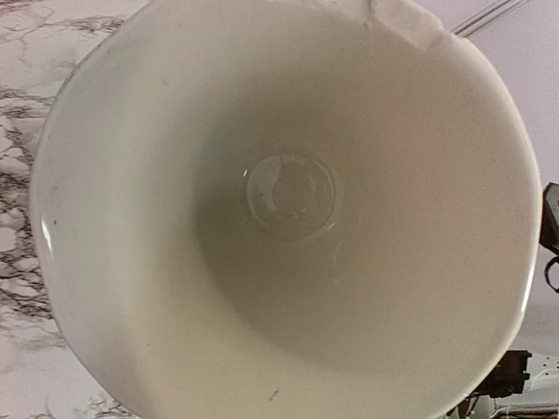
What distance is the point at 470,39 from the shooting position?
571 mm

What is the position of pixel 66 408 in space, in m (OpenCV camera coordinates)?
(-0.176, 0.157, 0.157)

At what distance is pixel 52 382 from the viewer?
158 mm

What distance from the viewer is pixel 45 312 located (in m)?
0.17

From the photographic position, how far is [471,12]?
0.51m

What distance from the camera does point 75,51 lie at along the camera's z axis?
0.797ft

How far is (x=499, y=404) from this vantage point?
0.56 m

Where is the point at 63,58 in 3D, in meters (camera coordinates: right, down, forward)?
(-0.247, -0.174, 0.232)

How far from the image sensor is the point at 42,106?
0.692ft

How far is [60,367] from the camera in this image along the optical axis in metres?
0.17

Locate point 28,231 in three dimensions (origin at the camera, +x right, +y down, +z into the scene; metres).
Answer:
(-0.216, 0.014, 0.183)

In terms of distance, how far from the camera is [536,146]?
49.8cm
